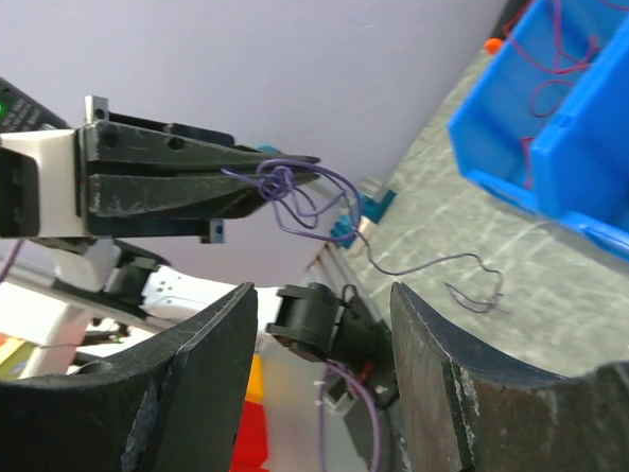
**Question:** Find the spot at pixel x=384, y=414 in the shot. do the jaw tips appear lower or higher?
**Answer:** The jaw tips are higher in the shot.

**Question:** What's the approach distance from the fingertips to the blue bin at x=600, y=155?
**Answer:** 0.206 m forward.

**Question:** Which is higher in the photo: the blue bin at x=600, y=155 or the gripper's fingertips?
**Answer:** The blue bin at x=600, y=155 is higher in the photo.

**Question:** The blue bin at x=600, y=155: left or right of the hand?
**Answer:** It's right for the blue bin at x=600, y=155.

